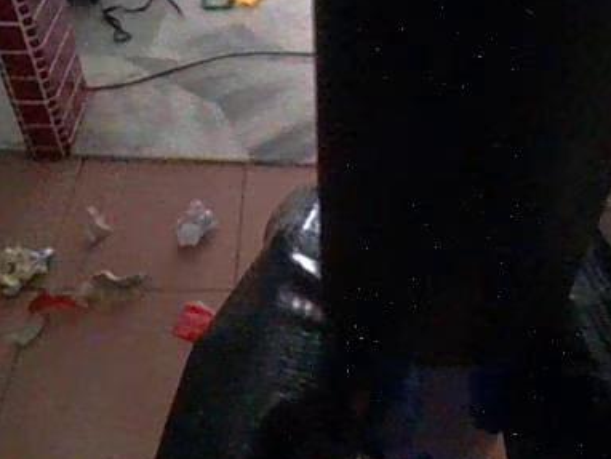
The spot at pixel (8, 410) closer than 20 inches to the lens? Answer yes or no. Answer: no
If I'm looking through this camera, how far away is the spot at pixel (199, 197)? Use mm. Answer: 1135 millimeters
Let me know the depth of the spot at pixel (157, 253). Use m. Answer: 1.058 meters
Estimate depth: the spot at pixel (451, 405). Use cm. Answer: 7.6 centimeters
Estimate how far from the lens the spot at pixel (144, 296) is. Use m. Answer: 1.010 meters
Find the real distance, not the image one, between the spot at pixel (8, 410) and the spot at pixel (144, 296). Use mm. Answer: 222 millimeters
